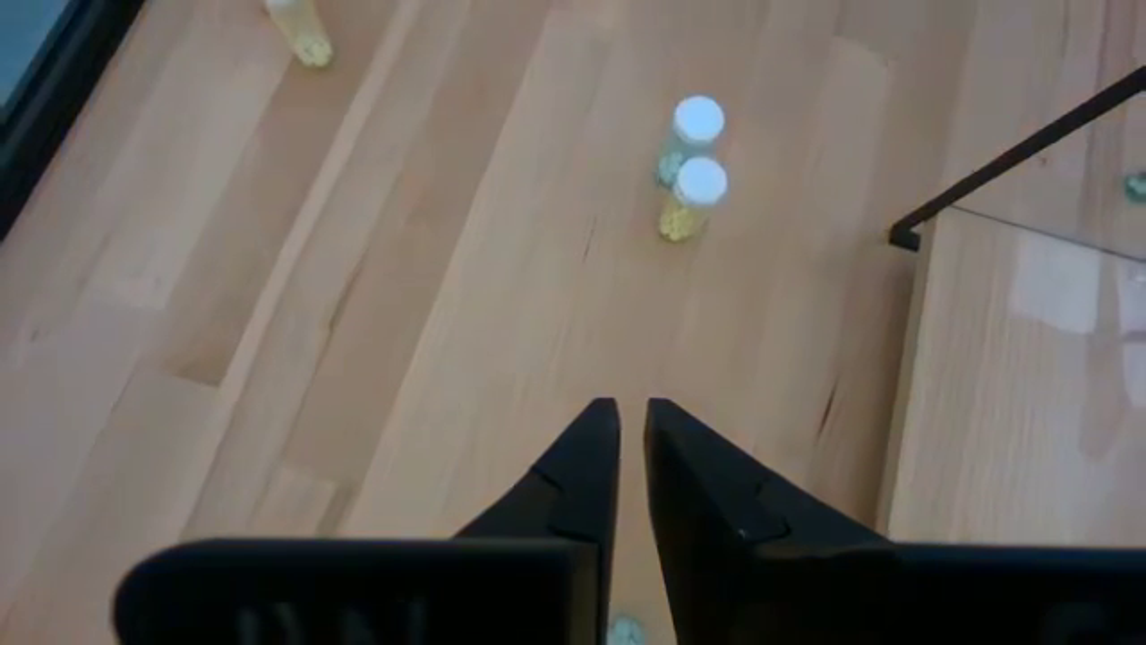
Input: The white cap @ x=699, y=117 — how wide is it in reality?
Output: Something like 1.1 inches.
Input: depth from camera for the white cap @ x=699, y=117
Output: I'd say 12.2 inches.
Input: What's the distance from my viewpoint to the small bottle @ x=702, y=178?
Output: Estimated at 11.8 inches.
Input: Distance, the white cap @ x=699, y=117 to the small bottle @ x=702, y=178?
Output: Somewhere around 1.4 inches.
